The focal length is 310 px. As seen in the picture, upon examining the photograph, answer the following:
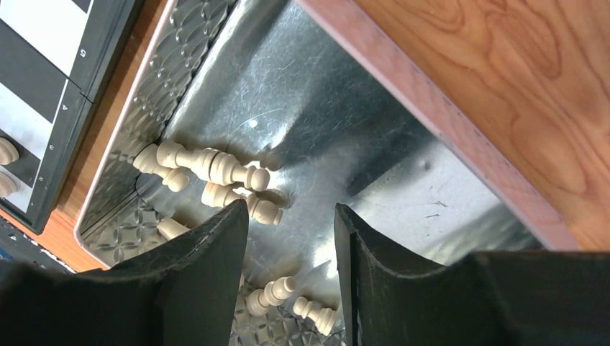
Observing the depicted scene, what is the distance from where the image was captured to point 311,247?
0.596ft

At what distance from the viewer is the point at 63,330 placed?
0.133ft

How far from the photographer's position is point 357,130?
13.5 centimetres

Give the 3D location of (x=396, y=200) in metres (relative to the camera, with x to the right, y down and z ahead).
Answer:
(0.046, 0.014, 0.148)

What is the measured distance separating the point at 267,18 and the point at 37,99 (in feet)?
0.42

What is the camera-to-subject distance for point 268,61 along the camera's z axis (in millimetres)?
130

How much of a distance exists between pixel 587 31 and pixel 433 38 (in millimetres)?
46

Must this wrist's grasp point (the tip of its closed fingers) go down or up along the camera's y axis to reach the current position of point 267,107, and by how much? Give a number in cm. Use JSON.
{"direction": "up", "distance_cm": 4.7}

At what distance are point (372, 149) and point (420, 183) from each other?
27 millimetres

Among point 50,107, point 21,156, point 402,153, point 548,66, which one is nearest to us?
point 548,66

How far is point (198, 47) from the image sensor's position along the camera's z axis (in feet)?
0.40

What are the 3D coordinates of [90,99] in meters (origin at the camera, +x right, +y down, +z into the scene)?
(-0.101, -0.034, 0.146)

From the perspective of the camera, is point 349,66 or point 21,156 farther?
point 21,156

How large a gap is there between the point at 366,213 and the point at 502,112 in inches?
2.90

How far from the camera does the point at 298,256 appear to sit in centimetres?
18.9

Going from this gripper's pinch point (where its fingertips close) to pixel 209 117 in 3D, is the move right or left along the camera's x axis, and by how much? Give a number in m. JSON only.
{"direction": "left", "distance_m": 0.040}

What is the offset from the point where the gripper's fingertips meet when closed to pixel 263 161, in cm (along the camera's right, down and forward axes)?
(-1.4, -2.3, 0.9)

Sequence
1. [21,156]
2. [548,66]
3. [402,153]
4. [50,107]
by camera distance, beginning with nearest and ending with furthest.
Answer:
[548,66], [402,153], [50,107], [21,156]

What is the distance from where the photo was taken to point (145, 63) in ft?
0.31

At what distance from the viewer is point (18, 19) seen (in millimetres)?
134

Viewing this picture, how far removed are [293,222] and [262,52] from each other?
0.301 feet

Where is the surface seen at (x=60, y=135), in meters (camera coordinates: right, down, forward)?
(-0.132, -0.020, 0.167)

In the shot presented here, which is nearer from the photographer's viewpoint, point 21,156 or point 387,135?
point 387,135

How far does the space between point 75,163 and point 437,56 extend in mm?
228

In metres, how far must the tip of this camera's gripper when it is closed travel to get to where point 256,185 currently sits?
0.02

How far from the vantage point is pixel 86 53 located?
0.13 meters
